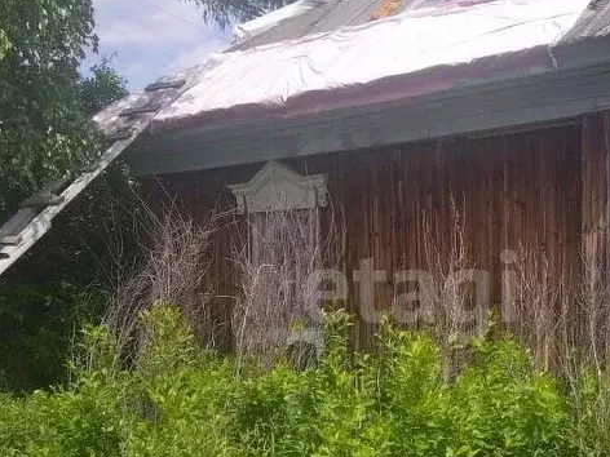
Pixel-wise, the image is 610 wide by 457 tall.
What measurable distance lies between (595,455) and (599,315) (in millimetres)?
2610

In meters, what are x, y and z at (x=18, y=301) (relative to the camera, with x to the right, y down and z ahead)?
(-2.75, 0.72, 8.78)

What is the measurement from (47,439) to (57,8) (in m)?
4.30

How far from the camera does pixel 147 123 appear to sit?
28.5ft

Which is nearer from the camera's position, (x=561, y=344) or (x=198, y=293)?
(x=561, y=344)

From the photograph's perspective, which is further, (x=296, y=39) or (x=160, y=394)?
(x=296, y=39)

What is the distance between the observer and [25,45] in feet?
26.3

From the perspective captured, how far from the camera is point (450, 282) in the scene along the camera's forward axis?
602 centimetres

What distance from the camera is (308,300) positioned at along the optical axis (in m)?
7.69

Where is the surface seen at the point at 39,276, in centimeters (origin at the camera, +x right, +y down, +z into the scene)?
(-264, 50, 911)

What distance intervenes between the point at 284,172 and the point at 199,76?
5.82 ft

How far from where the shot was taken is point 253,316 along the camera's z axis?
21.6 ft

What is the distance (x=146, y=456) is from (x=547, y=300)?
11.5 feet

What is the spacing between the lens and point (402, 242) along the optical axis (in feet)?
25.3

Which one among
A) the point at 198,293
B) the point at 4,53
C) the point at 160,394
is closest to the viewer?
the point at 160,394

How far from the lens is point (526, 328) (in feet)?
20.8

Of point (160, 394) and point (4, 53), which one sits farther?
point (4, 53)

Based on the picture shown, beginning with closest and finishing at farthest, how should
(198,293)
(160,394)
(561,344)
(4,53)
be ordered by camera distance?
(160,394)
(561,344)
(4,53)
(198,293)

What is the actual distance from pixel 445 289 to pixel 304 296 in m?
1.78

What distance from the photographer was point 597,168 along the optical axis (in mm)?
6340

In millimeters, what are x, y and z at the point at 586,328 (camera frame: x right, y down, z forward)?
(2025, 720, 6033)

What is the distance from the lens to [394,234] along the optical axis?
7.76 m

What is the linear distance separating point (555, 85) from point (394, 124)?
157 centimetres
